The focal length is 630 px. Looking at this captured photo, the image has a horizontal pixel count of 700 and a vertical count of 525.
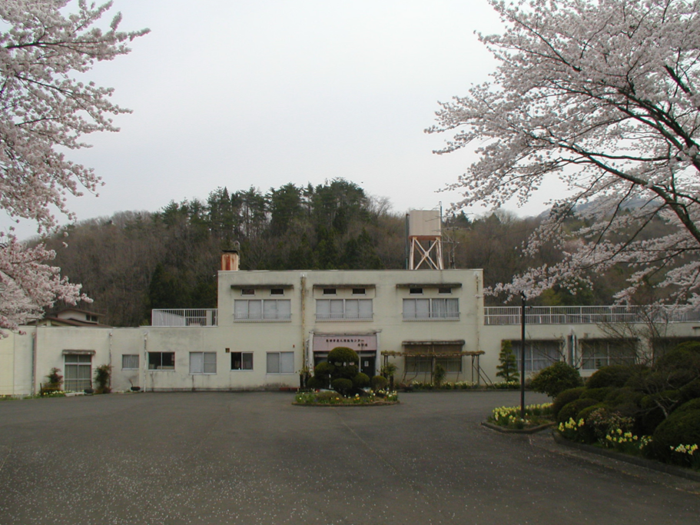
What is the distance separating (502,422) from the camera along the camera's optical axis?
48.8 feet

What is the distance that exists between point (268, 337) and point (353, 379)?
9487 millimetres

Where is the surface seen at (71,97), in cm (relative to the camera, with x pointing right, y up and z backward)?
(-404, 239, -908)

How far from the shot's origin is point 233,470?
9.67 metres

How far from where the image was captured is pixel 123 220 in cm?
7252

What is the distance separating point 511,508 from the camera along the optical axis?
24.1ft

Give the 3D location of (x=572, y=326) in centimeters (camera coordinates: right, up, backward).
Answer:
(1122, -321, -3151)

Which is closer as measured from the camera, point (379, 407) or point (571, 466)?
point (571, 466)

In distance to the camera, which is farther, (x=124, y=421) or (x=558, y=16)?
(x=124, y=421)

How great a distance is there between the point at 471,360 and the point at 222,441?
20911 mm

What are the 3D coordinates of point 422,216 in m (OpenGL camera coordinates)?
(3.96, 2.50, -33.96)

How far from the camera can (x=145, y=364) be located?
31.6 metres

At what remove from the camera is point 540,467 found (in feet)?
32.8

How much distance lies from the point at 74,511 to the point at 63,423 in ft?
31.1

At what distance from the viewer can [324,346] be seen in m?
31.2

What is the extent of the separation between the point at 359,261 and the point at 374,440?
119 ft

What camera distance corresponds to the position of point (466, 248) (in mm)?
52158

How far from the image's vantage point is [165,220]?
204ft

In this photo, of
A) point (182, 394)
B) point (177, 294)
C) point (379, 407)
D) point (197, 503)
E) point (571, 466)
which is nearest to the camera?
point (197, 503)

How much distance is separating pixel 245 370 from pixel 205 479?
22989 mm

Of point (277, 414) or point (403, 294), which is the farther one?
point (403, 294)

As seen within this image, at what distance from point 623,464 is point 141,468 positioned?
7.73m

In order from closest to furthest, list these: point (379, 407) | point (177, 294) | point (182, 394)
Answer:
point (379, 407) → point (182, 394) → point (177, 294)
